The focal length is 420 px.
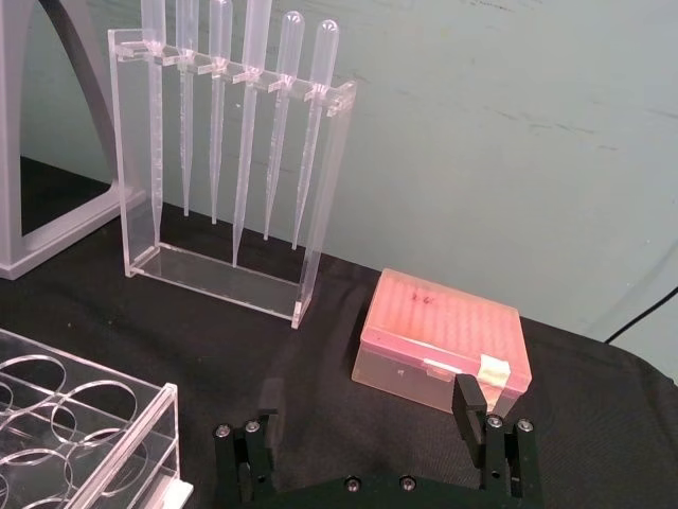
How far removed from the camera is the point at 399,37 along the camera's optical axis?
0.586 metres

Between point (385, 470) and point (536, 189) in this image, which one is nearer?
point (385, 470)

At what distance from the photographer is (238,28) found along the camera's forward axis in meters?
0.649

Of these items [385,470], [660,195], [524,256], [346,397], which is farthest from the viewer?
[524,256]

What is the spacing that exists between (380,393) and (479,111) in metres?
0.473

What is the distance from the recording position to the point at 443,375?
281 mm

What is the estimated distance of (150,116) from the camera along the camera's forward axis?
0.984 feet

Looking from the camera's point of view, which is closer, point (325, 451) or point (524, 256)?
point (325, 451)

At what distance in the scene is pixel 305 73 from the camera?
2.153ft

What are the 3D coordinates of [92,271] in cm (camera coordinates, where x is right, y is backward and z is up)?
(-20.7, -35.0, -1.4)

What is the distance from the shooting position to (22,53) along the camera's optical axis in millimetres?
279

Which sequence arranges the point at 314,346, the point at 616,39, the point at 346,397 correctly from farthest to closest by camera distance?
the point at 616,39, the point at 314,346, the point at 346,397

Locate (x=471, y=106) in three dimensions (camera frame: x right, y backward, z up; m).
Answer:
(0.197, -0.610, 0.219)

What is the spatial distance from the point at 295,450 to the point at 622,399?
0.914 ft

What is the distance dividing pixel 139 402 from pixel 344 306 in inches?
8.33

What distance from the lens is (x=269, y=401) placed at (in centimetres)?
14.9

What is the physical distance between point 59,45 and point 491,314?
860 millimetres

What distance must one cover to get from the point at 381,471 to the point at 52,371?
0.705 feet

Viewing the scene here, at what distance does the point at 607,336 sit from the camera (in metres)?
0.748

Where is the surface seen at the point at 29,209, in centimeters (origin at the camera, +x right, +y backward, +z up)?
(-31.8, -42.6, 4.7)

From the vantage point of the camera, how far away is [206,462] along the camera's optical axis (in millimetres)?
238

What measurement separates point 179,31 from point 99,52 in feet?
0.409
